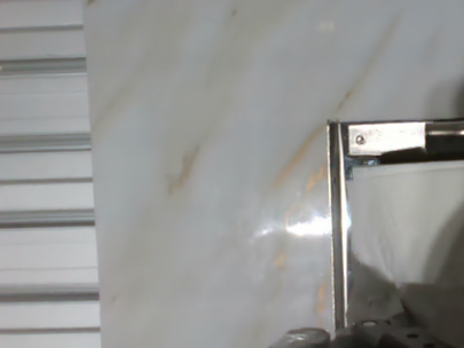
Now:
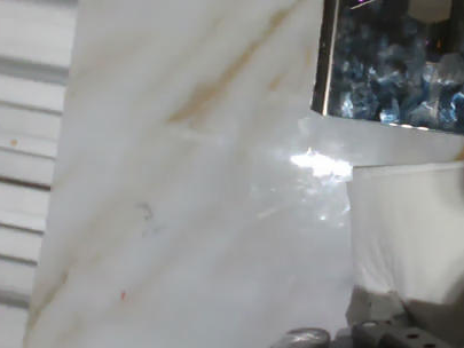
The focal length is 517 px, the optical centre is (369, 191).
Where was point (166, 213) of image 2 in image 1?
out of view
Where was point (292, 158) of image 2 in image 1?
out of view
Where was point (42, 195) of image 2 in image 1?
out of view
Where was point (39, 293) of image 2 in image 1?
out of view
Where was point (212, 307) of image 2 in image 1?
out of view
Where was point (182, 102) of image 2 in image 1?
out of view
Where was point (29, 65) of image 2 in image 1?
out of view
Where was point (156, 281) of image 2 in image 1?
out of view
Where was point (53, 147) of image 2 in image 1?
out of view
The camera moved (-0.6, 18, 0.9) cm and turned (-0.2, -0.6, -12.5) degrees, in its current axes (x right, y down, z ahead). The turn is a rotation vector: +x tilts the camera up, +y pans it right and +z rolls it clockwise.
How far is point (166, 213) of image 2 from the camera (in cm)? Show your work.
In image 1: out of view, so can't triangulate
Estimated depth ≈ 30.3 cm
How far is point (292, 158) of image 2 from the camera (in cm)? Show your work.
In image 1: out of view, so can't triangulate
Estimated depth ≈ 29.9 cm
